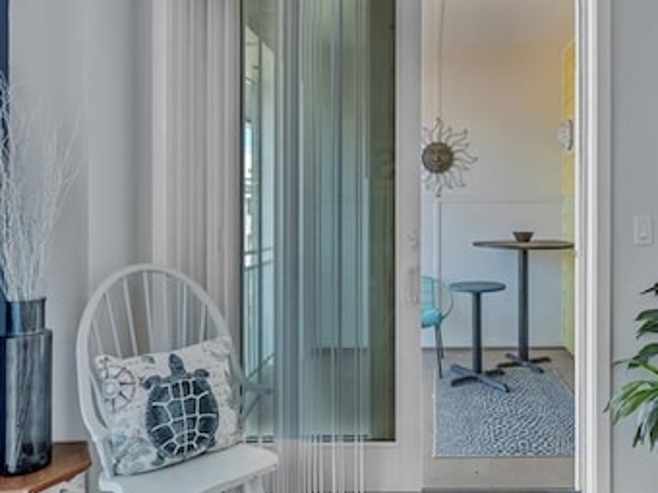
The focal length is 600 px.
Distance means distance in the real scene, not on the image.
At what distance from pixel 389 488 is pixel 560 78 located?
147 inches

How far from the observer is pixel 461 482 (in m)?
2.70

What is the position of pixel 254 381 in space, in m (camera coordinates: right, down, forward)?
(-0.29, 0.55, 2.55)

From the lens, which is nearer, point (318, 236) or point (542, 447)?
point (318, 236)

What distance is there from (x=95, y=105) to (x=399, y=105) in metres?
1.14

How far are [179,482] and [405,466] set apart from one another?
1032mm

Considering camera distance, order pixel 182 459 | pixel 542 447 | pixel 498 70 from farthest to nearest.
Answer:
pixel 498 70 → pixel 542 447 → pixel 182 459

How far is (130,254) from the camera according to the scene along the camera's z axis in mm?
2564

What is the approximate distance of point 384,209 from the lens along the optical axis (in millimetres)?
2525

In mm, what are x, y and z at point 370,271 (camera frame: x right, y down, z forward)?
(185, 104, 2530)

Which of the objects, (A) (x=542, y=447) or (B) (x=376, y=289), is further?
(A) (x=542, y=447)

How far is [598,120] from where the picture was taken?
2.25 metres

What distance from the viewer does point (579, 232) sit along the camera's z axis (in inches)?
96.1

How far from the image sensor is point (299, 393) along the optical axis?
2.51m

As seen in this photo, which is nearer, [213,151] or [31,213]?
[31,213]

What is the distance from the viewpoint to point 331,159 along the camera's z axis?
97.4 inches

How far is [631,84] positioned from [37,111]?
2212 mm

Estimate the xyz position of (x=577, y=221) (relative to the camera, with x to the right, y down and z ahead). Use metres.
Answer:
(1.09, -0.11, 2.48)

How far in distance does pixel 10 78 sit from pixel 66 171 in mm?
379

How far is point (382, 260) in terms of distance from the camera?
100 inches

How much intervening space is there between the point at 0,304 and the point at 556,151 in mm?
4131

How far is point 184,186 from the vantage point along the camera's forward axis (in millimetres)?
2571

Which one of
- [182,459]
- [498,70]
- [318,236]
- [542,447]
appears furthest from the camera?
[498,70]
